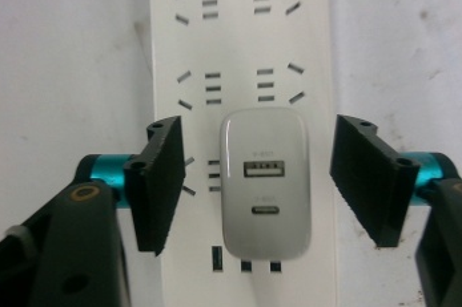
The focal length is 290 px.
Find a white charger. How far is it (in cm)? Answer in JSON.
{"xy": [264, 137], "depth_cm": 12.7}
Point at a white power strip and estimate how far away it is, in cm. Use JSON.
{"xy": [242, 45], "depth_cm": 13.8}
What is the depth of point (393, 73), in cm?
15.5
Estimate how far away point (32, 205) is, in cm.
18.8
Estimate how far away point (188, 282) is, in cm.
14.2
